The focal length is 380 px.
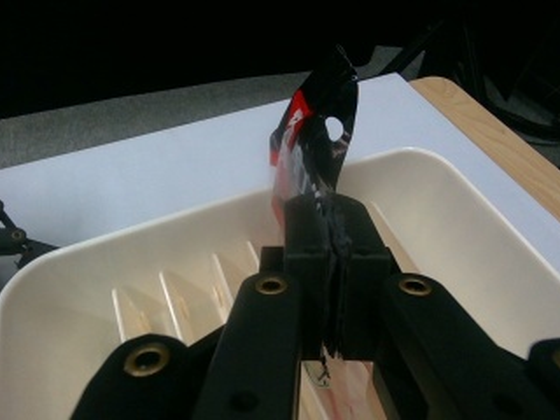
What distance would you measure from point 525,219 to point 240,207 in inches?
9.77

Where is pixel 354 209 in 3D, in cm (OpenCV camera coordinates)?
(2.0, 0.0, 10.3)

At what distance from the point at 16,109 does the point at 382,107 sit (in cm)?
112.3

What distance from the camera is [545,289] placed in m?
0.178

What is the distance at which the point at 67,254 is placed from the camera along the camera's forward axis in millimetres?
175

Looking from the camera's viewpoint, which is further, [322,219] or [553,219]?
[553,219]

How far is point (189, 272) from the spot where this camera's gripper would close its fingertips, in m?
0.128

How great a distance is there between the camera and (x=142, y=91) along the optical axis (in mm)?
1181

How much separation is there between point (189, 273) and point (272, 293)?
161mm

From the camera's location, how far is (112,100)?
1209 millimetres

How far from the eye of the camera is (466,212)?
8.34 inches

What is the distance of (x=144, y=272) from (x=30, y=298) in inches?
2.04

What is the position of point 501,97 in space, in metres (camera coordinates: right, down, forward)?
(0.821, -0.419, 1.394)

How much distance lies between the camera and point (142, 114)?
1177 millimetres

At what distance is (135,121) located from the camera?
115.8cm

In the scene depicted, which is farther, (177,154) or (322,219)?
(177,154)

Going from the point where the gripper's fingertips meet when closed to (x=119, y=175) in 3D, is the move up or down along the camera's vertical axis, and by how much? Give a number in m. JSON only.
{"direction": "up", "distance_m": 0.035}

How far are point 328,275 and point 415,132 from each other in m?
0.327

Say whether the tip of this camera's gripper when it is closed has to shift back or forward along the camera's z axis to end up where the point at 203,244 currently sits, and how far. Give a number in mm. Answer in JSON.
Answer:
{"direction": "forward", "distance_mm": 95}

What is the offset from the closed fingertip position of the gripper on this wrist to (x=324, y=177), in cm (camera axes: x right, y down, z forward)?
(0.4, -1.6, 0.3)

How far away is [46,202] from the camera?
0.991 ft

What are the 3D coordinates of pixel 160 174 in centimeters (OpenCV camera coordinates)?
(-10.2, -3.1, 32.5)

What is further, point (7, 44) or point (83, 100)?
point (83, 100)

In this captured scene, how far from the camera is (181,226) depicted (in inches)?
7.57

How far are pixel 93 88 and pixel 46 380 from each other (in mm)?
1132

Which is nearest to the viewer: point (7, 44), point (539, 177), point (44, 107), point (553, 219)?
point (553, 219)

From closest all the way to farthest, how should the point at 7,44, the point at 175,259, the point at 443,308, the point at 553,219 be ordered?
the point at 443,308 < the point at 175,259 < the point at 553,219 < the point at 7,44
